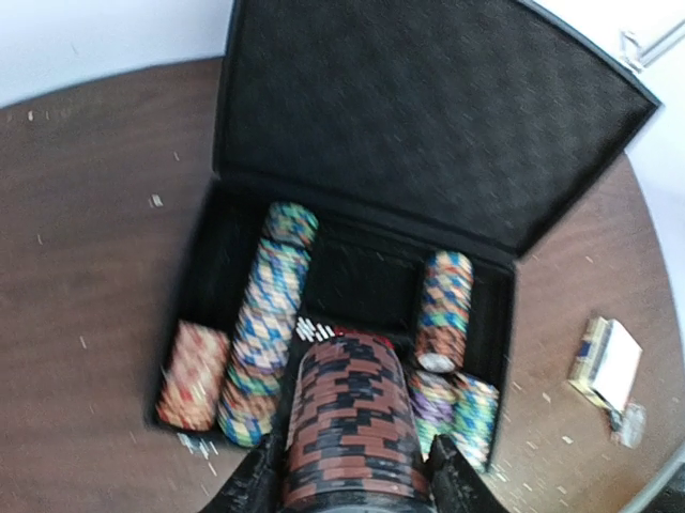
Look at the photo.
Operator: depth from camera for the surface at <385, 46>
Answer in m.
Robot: 0.185 m from the camera.
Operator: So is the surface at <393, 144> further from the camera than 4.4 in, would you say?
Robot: Yes.
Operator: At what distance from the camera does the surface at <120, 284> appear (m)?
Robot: It's 0.265 m away.
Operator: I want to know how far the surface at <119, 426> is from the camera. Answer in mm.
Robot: The surface at <119, 426> sits about 237 mm away.
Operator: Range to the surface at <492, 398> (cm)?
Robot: Depth: 28.0 cm.
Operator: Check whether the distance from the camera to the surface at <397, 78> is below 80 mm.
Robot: No.
